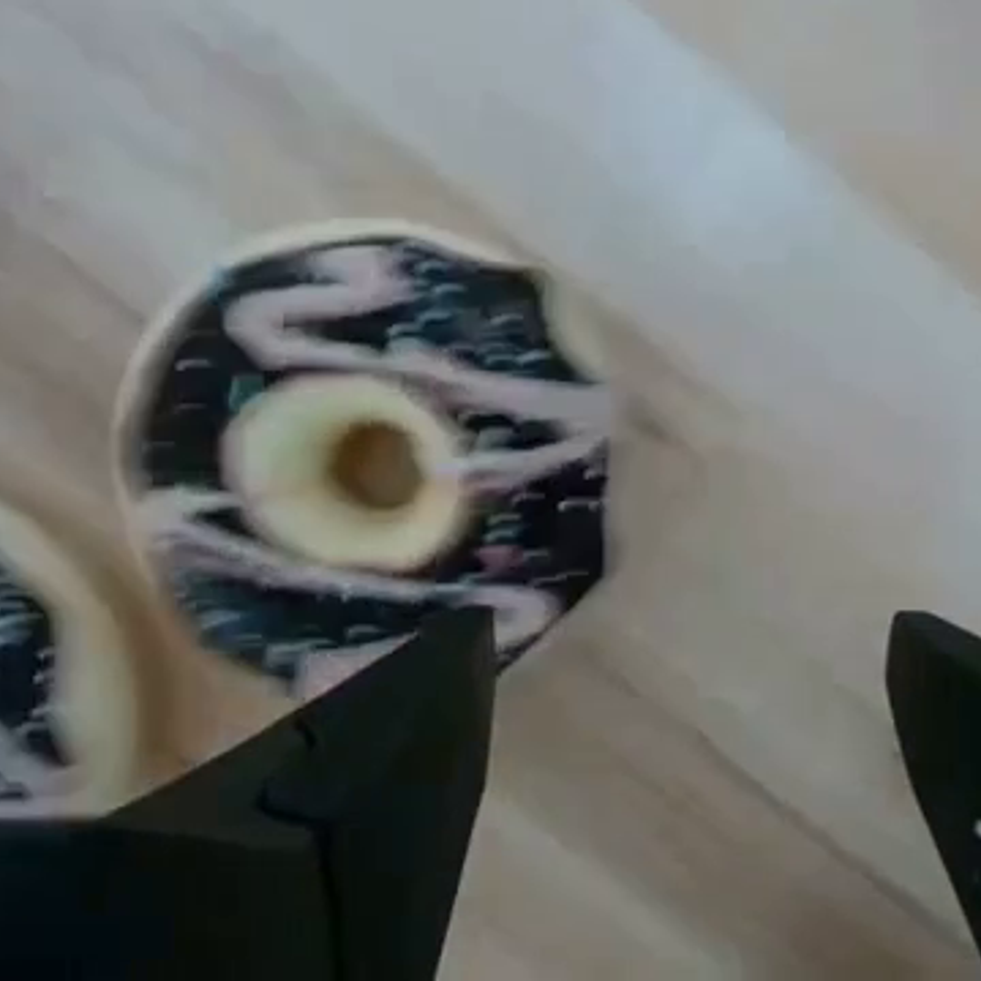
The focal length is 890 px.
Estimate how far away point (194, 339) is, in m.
0.14
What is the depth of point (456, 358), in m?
0.13
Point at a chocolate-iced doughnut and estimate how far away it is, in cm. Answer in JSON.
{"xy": [366, 426], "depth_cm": 14.1}
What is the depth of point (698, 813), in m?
0.18
